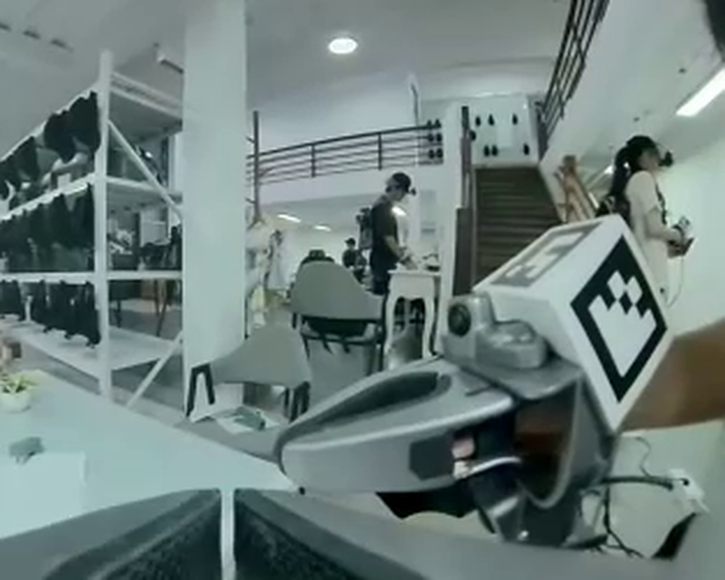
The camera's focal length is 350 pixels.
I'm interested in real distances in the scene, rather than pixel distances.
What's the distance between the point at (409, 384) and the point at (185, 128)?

That's roughly 1804 mm.

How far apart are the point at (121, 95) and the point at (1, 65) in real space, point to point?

Around 2226 mm, point to point.

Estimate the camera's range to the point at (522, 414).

Roughly 154 mm from the viewpoint.

